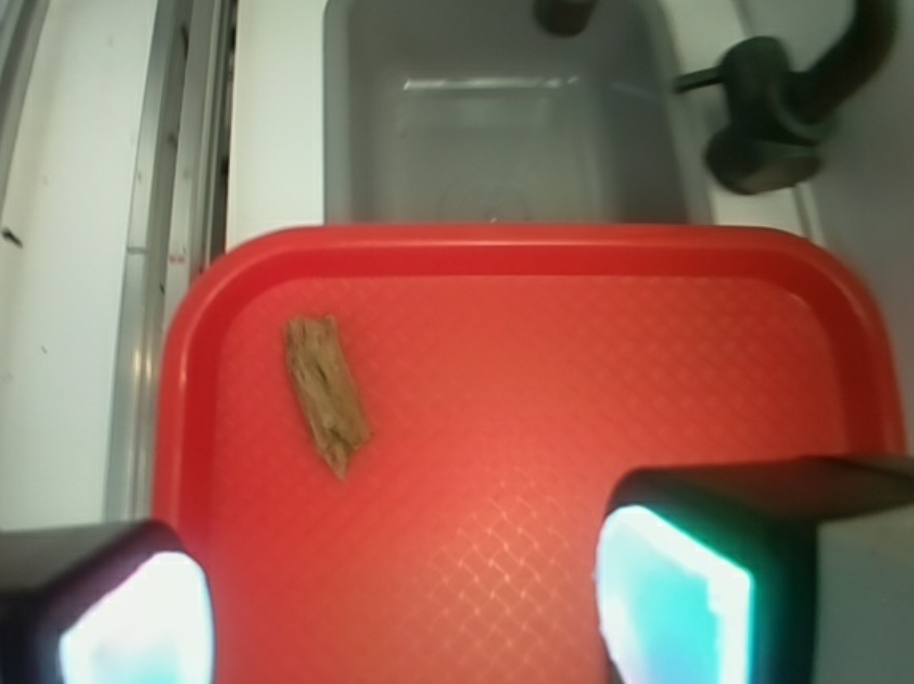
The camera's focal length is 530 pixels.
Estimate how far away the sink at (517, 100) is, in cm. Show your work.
Real size ~ 16.7 cm
Edge pixels: (326, 100), (670, 100)
Apparent size = 670 - 326 = 344 px
Depth = focal length * real size / apparent size = 530 * 16.7 / 344 = 25.7 cm
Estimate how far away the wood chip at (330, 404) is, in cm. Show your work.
Real size ~ 6.1 cm
Edge pixels: (302, 316), (350, 465)
Apparent size = sqrt((350 - 302)**2 + (465 - 316)**2) = 157 px
Depth = focal length * real size / apparent size = 530 * 6.1 / 157 = 20.6 cm
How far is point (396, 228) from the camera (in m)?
0.21
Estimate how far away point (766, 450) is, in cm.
20.6
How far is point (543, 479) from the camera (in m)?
0.20
